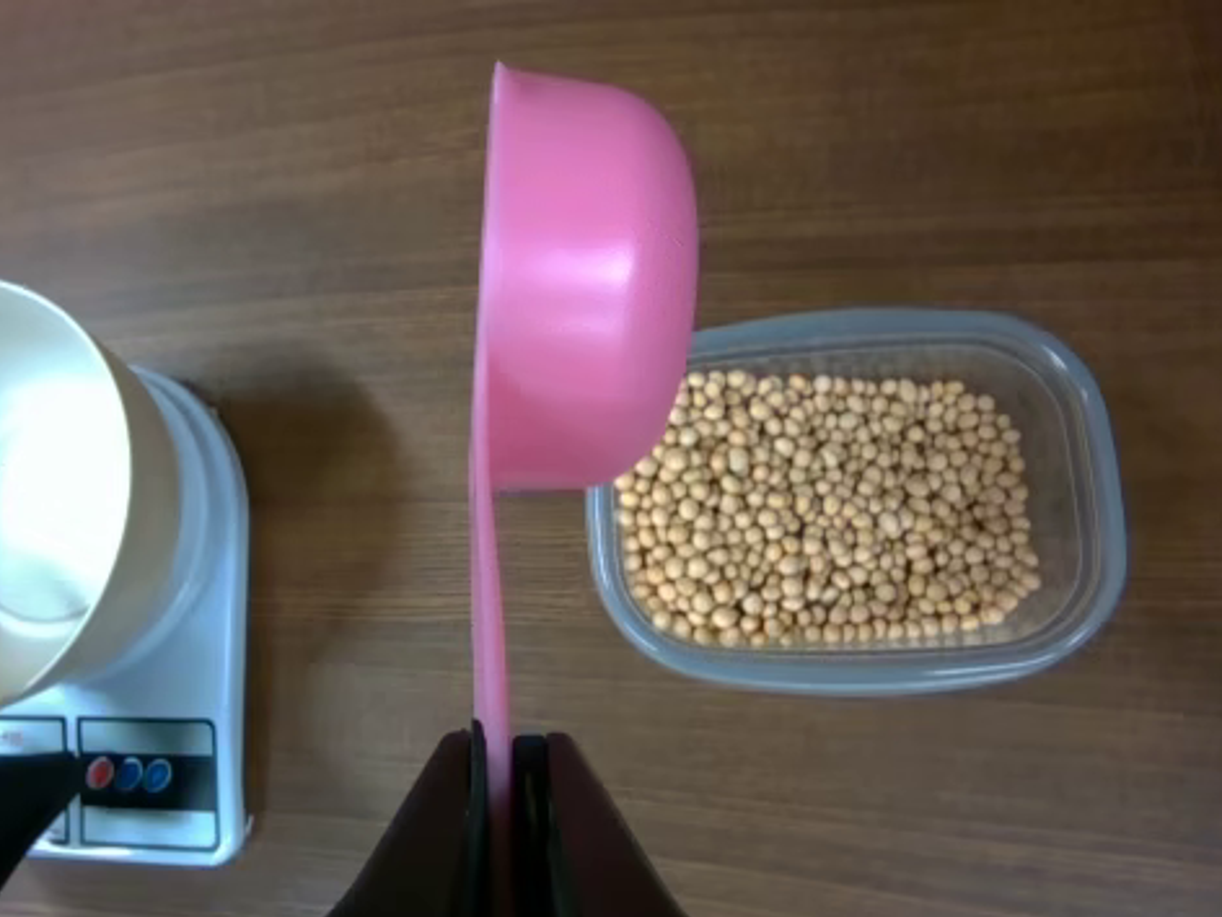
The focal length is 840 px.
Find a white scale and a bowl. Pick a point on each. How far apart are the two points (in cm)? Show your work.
White scale: at (148, 716), depth ~ 35.7 cm
Bowl: at (977, 348), depth ~ 26.9 cm
Offset across the image ~ 33.8 cm
Depth offset = 35.7 - 26.9 = 8.8 cm
Distance = sqrt(offset across the image**2 + depth offset**2) = sqrt(33.8**2 + 8.8**2) = 34.9 cm
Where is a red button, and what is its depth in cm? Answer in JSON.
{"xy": [97, 778], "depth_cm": 36.1}
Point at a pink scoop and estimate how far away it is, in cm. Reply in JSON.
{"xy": [591, 216], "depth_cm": 10.6}
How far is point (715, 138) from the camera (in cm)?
37.1
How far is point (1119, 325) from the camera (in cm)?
32.3
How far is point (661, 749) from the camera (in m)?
0.332
